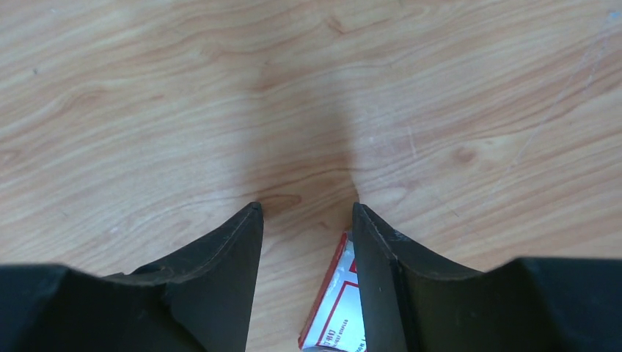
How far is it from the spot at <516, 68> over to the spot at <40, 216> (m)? About 0.231m.
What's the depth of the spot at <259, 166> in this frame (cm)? 14.7cm.
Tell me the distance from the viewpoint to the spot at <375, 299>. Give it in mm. Roughly 97mm.
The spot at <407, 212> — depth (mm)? I'd say 155mm.
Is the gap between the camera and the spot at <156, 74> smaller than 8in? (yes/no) yes
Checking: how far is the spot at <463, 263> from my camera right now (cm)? Approximately 16.4cm.
